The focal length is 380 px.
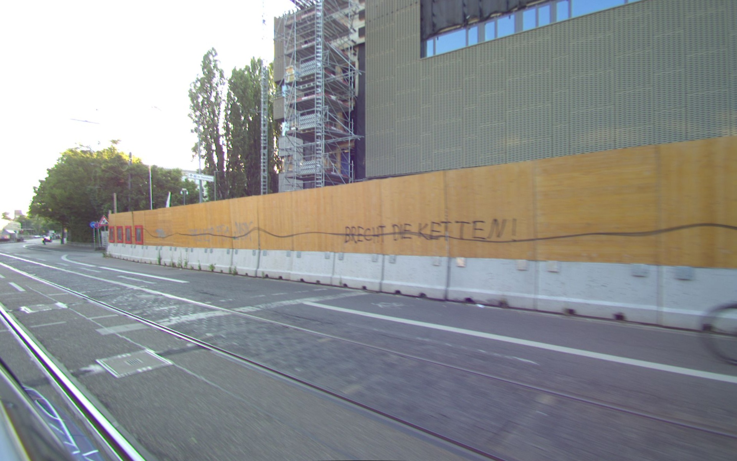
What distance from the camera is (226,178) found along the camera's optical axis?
46.3m

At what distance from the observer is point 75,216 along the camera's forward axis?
47.5 meters

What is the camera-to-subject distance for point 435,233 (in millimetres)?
9274

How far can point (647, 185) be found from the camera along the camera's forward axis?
6.57 m

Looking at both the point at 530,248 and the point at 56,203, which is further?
the point at 56,203

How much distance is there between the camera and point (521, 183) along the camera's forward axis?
7945 millimetres

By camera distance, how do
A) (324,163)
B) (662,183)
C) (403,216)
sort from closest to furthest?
(662,183) < (403,216) < (324,163)

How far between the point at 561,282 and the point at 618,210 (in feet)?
5.34

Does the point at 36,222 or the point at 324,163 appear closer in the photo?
the point at 324,163

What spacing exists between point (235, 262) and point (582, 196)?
12.6 m

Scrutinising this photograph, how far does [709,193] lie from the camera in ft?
19.9

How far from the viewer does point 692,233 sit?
6215mm

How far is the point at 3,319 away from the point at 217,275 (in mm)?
9191

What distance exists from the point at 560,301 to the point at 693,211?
2.52m

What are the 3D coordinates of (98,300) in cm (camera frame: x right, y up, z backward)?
(-637, -167, -923)

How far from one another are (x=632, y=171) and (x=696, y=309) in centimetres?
237

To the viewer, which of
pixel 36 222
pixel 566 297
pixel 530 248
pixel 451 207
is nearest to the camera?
pixel 566 297

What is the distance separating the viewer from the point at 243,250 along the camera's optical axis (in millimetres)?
15165

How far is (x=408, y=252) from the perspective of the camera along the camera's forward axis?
9.87m

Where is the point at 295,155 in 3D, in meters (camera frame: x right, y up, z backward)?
(-5.56, 5.94, -31.52)

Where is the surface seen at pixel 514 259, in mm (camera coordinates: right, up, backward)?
(3225, -627, -8124)

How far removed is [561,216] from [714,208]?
221cm

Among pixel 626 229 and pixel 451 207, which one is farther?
pixel 451 207
